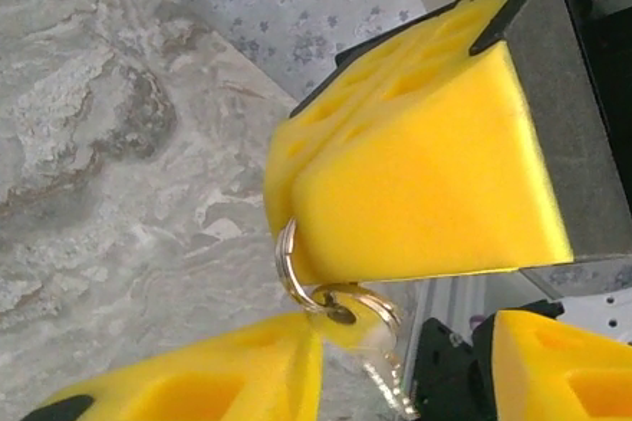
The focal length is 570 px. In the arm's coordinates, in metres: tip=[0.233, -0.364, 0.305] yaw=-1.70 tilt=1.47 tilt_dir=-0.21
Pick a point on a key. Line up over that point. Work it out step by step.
Key: at (361, 322)
Spot straight below the gripper: (407, 342)
Gap right in the image: about -0.014 m
Gap up in the image: about -0.007 m, after correcting for the viewing angle (in raw pixels, the point is above the landing spot)
Image right, in the arm's axes = (cos(yaw), sin(yaw)) = (cos(-1.70), sin(-1.70)) = (-0.129, -0.992)
Image up, in the arm's axes = (-sin(yaw), cos(yaw)) = (0.992, -0.129)
Move = gap right * image right + gap up * image up = -0.014 * (-0.129, -0.992) + (-0.007) * (0.992, -0.129) = (-0.005, 0.015) m
New position = tip + move = (0.233, -0.364) + (-0.005, 0.015) = (0.228, -0.349) m
Distance to move = sqrt((-0.005)^2 + 0.015^2) = 0.016 m
Lined up to begin with (within 0.02 m)? 0.016 < 0.02, so yes
